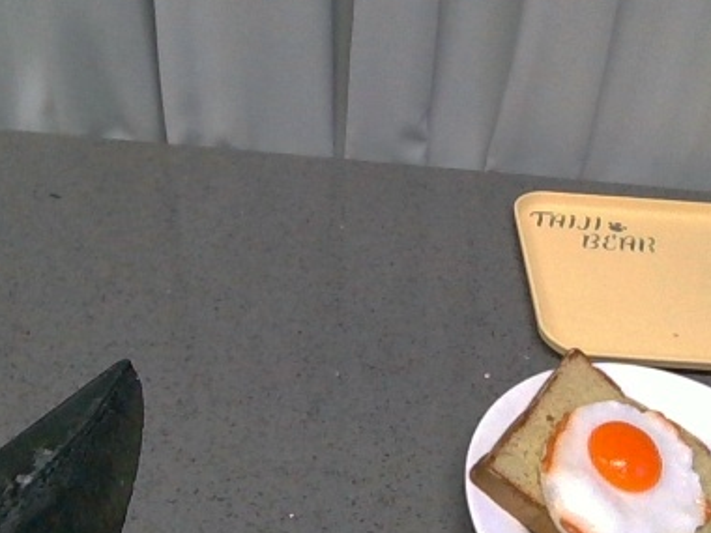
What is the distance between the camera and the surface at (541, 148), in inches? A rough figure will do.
Close to 29 inches.
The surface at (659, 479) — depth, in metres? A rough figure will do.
Looks like 0.36 metres.
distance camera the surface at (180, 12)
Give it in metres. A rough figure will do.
Around 0.70 metres.
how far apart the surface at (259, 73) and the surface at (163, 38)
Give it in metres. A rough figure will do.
My estimate is 0.10 metres.
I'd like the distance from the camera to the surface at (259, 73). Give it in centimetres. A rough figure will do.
Around 72 centimetres.
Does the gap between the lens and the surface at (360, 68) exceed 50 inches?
no
